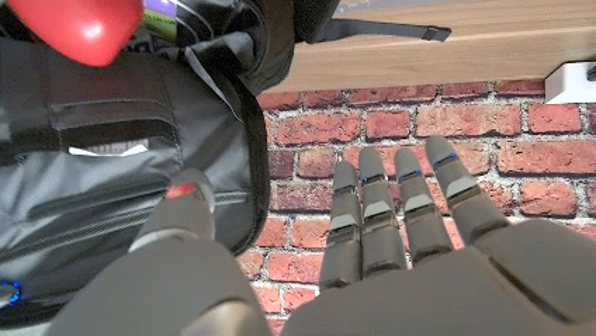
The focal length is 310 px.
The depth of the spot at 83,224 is 26.5 cm.
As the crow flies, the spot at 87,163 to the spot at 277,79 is 20.4 cm.
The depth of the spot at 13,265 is 25.6 cm.
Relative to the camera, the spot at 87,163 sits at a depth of 26.5 cm.
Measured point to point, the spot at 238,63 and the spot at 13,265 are 23.6 cm apart.
